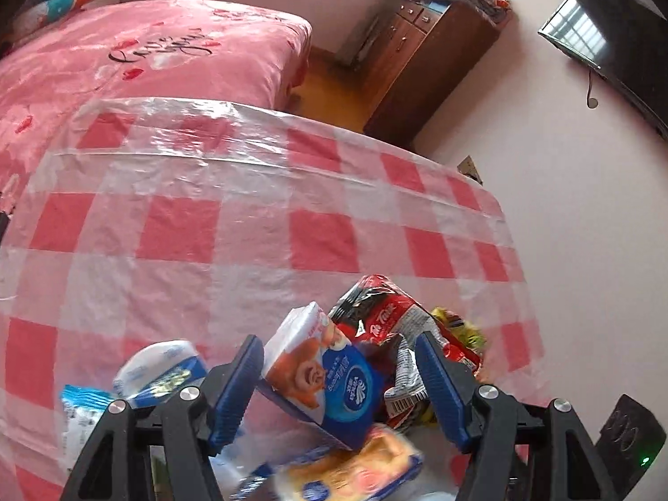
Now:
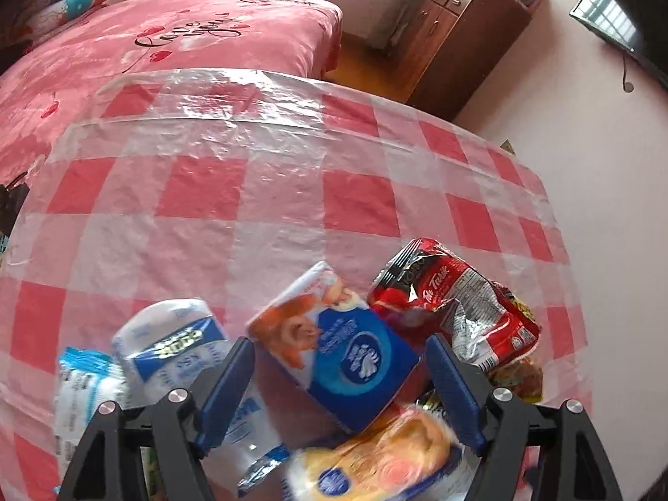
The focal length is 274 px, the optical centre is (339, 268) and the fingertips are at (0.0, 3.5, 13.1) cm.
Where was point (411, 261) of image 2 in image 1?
[360, 299]
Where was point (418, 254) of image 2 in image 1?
[367, 292]
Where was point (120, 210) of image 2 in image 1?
[102, 251]
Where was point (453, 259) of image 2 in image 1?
[399, 296]
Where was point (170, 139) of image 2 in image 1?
[145, 177]
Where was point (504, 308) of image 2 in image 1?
[447, 340]
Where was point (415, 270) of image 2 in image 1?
[364, 307]
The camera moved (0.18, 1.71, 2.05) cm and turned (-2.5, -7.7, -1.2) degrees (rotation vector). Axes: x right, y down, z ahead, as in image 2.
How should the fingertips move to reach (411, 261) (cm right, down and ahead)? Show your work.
In image 1: (360, 299)
Lens distortion: small
Without the rotation = (360, 299) rotated by (2.5, 7.7, 1.2) degrees = (397, 288)
Shift in y = 288 - 261 = 27 px
Pixels from centre = 288 - 268 = 20 px
Depth = (focal length × move down - pixels from centre × move ahead) / shift = (274 × 1.71 - 20 × 2.05) / 27 = (468.54 - 41) / 27 = 427.54 / 27 = 15.8 cm
Right of the camera = (x - centre x) × depth / focal length = (411 - 339) × 15.8 / 274 = 4.2 cm
Down from the camera = (y - centre y) × depth / focal length = (261 - 268) × 15.8 / 274 = -0.4 cm
From the fingertips = (right, down, depth) - fingertips = (4.2, -0.4, 15.8) - (0.0, 3.5, 13.1) = (4.2, -3.9, 2.7) cm
Between the fingers? no
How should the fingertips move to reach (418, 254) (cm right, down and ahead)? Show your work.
In image 1: (367, 292)
Lens distortion: small
Without the rotation = (367, 292) rotated by (2.5, 7.7, 1.2) degrees = (404, 281)
Shift in y = 281 - 254 = 27 px
Pixels from centre = 281 - 268 = 13 px
Depth = (focal length × move down - pixels from centre × move ahead) / shift = (274 × 1.71 - 13 × 2.05) / 27 = (468.54 - 26.65) / 27 = 441.89 / 27 = 16.4 cm
Right of the camera ≈ 4.9 cm
Down from the camera ≈ -0.9 cm
From the fingertips = (right, down, depth) - fingertips = (4.9, -0.9, 16.4) - (0.0, 3.5, 13.1) = (4.9, -4.4, 3.3) cm
Between the fingers? no
